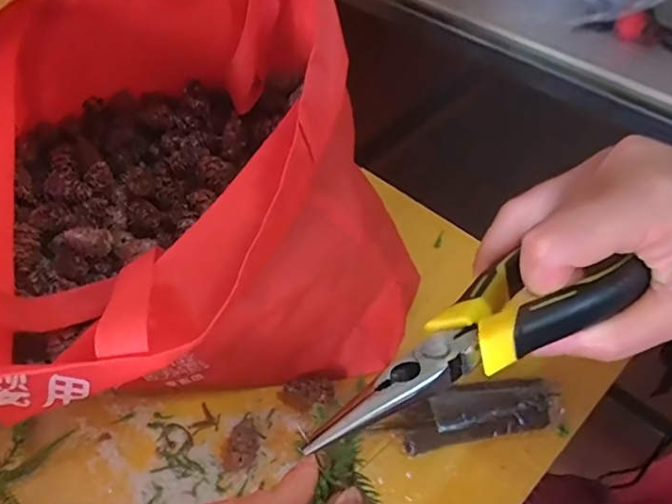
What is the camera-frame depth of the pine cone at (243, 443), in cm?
37.6
